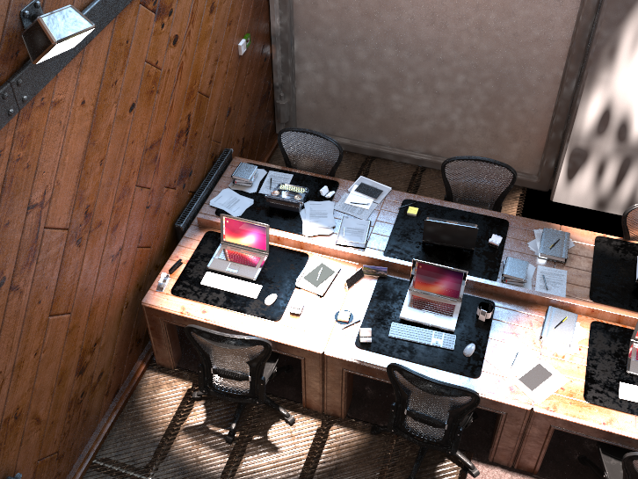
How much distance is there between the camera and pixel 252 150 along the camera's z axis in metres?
7.44

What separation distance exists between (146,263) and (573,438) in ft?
10.9

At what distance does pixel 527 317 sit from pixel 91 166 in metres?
3.08

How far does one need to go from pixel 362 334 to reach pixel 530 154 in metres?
2.98

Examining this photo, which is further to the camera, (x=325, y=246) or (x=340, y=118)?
(x=340, y=118)

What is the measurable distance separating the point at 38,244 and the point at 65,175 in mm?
427

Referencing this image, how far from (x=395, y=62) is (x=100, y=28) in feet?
11.1

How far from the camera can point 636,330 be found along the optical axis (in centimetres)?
521

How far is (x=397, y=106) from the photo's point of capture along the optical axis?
740 cm

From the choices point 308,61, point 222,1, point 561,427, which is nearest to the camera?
point 561,427

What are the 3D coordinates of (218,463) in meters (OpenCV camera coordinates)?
(-0.70, 1.56, 5.47)

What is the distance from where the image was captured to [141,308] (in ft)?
19.2

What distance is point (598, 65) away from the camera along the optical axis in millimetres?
6122

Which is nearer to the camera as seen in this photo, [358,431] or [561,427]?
[561,427]

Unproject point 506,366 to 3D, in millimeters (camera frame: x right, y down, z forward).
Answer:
(1224, 830, 5139)

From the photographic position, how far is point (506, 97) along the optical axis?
6.96 m

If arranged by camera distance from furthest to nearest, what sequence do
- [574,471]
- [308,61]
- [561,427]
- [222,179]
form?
[308,61]
[222,179]
[574,471]
[561,427]

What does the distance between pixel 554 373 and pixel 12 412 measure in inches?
132

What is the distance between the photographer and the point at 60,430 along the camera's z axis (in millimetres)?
5063

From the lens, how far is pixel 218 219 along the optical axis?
237 inches

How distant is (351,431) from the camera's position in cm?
566

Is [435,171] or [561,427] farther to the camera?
[435,171]

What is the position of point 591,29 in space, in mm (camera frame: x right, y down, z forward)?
(2180, -1679, 6232)
